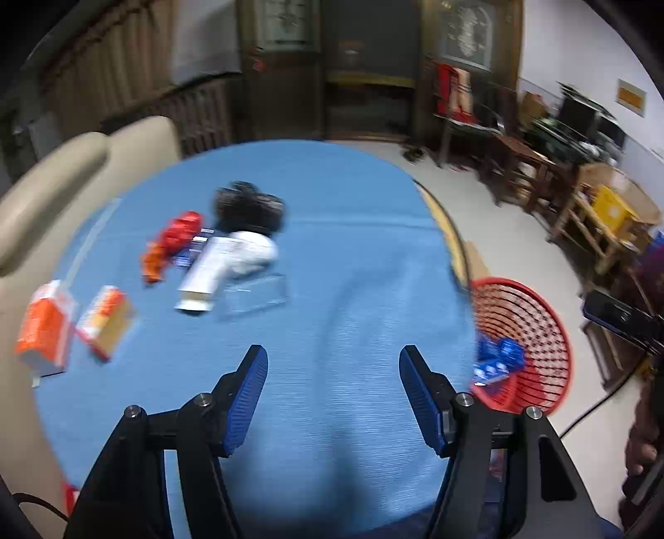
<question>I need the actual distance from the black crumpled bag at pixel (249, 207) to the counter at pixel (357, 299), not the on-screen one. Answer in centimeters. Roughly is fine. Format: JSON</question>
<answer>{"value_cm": 18}</answer>
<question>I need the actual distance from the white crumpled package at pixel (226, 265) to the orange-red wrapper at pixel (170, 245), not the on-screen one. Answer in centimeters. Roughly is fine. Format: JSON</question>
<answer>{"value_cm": 11}</answer>
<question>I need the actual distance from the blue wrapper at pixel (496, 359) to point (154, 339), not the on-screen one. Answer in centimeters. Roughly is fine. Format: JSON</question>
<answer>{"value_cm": 51}</answer>
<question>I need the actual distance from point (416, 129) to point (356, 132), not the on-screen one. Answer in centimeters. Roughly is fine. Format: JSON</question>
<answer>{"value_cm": 68}</answer>
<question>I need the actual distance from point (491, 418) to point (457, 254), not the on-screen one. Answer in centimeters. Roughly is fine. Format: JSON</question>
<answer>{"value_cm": 31}</answer>
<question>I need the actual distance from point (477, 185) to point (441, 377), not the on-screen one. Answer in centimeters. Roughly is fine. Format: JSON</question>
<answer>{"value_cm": 226}</answer>
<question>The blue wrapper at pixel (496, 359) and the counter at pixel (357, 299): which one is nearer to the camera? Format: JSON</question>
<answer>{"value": "counter"}</answer>
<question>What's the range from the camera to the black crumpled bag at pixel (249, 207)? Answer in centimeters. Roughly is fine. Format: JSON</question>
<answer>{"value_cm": 31}</answer>
